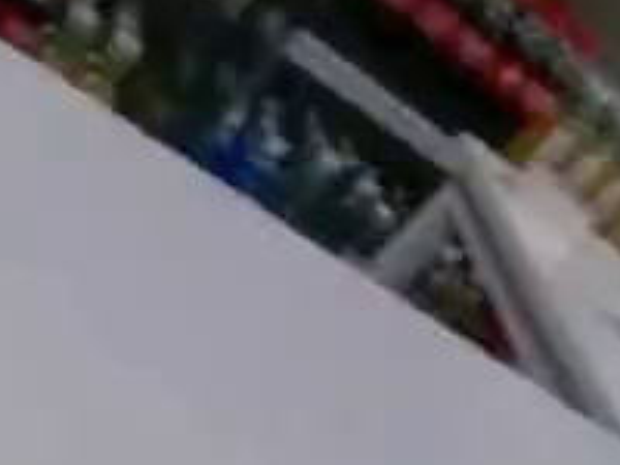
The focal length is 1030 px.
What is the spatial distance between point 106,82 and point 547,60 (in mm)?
637

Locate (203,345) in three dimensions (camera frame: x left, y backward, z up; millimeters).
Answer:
(51, -477, -53)

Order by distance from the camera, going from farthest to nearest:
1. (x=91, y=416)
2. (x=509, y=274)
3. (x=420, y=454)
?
(x=509, y=274) > (x=420, y=454) > (x=91, y=416)

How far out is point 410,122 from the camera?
1488 millimetres

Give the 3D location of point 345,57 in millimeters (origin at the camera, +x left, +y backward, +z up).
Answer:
(-43, -1435, 238)

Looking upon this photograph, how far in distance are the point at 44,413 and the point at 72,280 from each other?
91 mm

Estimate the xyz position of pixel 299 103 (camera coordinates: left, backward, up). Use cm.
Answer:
(2.3, -164.0, 20.1)

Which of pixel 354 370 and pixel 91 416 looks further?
pixel 354 370

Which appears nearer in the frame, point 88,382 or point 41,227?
point 88,382

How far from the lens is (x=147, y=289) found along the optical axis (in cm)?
48.0

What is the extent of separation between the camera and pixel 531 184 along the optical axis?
4.220 ft

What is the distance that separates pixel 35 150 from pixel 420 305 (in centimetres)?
124.0

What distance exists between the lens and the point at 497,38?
4.958 feet

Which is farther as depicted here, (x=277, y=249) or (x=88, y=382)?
(x=277, y=249)

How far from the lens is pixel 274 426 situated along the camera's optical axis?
0.473m

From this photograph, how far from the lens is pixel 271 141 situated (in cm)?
151.4

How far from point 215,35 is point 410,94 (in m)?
0.339

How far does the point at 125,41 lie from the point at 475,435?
2.981 feet

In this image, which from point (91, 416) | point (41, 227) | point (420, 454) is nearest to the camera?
point (91, 416)

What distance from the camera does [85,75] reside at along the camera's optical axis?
1385mm

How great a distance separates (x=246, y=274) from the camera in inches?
22.43

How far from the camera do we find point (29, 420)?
35.4 cm

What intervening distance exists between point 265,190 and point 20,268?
1.111 m
